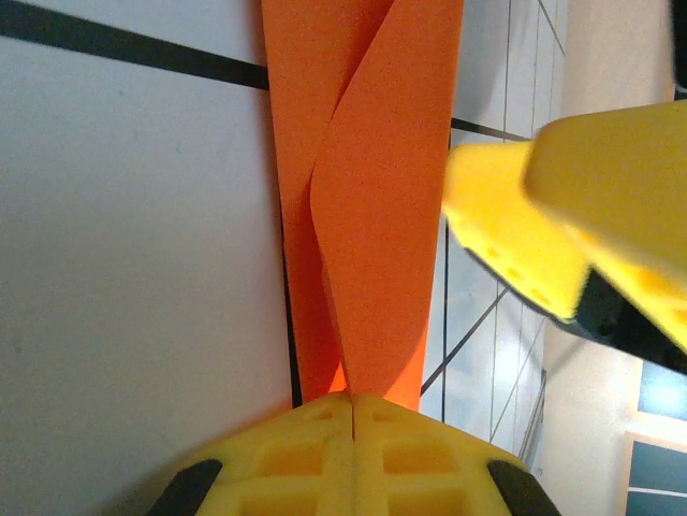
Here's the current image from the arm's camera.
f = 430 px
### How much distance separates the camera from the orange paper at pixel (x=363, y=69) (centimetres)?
9.3cm

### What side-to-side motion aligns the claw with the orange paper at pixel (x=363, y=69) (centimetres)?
0.3cm to the right

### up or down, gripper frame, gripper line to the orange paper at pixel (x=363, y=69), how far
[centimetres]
6.9cm up

